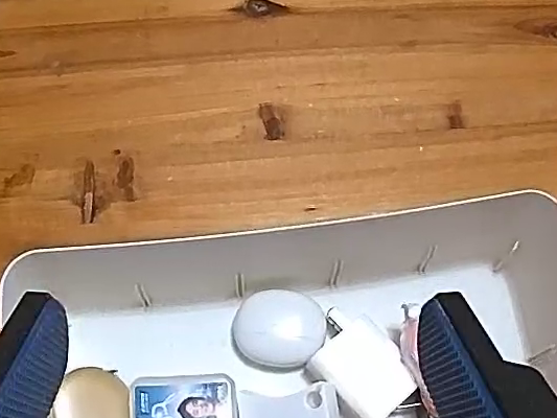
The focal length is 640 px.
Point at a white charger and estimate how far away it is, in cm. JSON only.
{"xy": [362, 371], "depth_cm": 33.7}
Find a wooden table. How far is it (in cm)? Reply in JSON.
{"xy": [341, 26], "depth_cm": 50.2}
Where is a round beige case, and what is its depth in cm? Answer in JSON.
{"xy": [90, 413], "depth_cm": 33.1}
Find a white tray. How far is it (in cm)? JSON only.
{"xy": [288, 240], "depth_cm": 33.4}
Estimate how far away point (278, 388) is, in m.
0.359
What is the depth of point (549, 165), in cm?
43.2
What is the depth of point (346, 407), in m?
0.336
